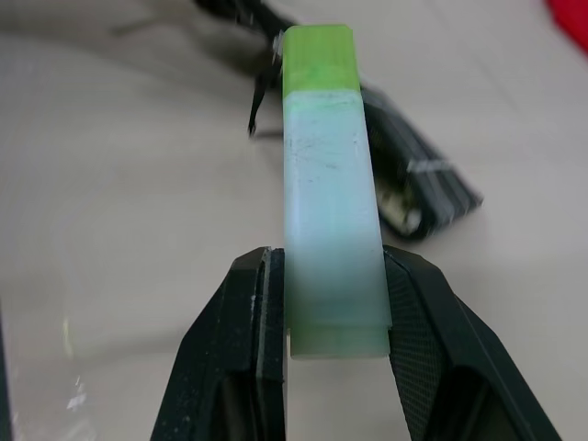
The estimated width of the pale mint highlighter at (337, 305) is 2.3 centimetres.
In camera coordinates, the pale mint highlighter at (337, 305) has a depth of 8.2 centimetres.
